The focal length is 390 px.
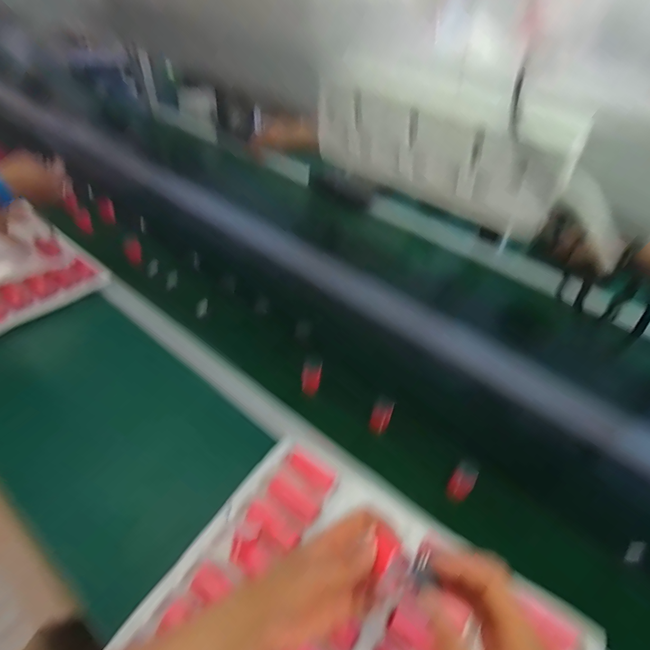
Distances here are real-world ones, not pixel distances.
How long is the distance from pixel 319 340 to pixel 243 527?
21.68 inches

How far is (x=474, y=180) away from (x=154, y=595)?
516 mm

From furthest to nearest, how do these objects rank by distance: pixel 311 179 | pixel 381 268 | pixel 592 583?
pixel 381 268 → pixel 311 179 → pixel 592 583

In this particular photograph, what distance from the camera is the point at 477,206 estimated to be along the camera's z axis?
236 millimetres

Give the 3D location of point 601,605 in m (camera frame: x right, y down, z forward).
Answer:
(0.418, 0.423, 0.542)

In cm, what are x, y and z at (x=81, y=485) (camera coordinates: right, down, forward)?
(-46.2, 30.7, 73.9)

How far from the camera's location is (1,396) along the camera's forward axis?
0.639m

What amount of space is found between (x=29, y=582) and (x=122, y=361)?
380 mm

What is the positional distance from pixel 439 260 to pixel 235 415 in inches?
34.20

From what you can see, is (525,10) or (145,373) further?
(145,373)

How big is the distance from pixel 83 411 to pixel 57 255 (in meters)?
0.327

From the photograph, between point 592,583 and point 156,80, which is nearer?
point 592,583

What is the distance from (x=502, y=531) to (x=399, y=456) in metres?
0.271

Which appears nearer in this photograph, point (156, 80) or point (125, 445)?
point (125, 445)

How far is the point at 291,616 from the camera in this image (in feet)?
0.978

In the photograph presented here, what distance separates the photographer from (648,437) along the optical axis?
2.149 ft

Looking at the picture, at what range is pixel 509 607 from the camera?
0.241 m

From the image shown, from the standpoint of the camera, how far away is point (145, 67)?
1.489m

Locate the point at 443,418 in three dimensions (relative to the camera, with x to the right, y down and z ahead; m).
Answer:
(0.290, 0.228, 0.915)

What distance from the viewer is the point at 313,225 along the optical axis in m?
1.404

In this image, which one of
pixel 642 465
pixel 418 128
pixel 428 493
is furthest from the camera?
pixel 428 493

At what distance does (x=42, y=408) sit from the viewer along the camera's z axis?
0.678 m

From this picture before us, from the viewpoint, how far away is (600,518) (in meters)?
0.631
